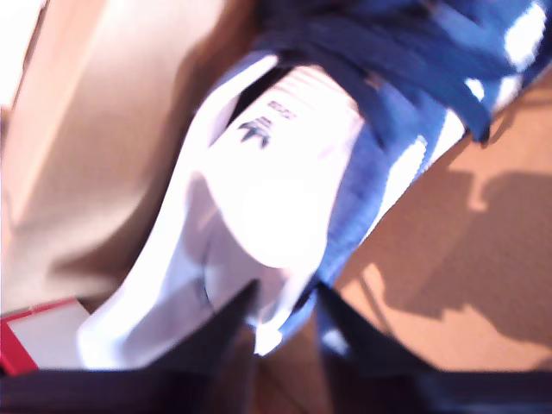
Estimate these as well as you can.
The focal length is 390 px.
| the blue shoe at (x=285, y=172) distance from lens (metres) | 0.124 |
| depth to point (x=517, y=367) (metres) | 0.178 |
| depth of point (x=461, y=367) (metres) | 0.188 |
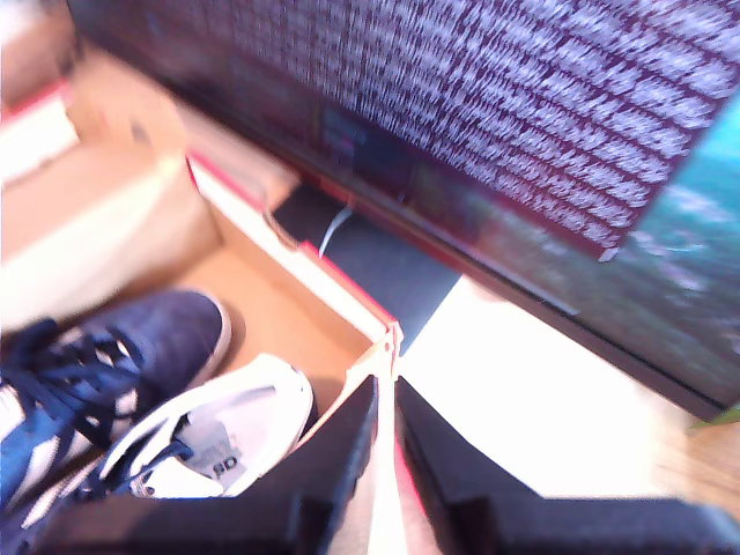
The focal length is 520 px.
| point (x=587, y=207) distance from lens (metres) | 0.267 |
| depth to the blue shoes at (x=127, y=347) (metres) | 0.358 |
| depth of the shoebox wall at (x=278, y=256) (metres) | 0.385 |
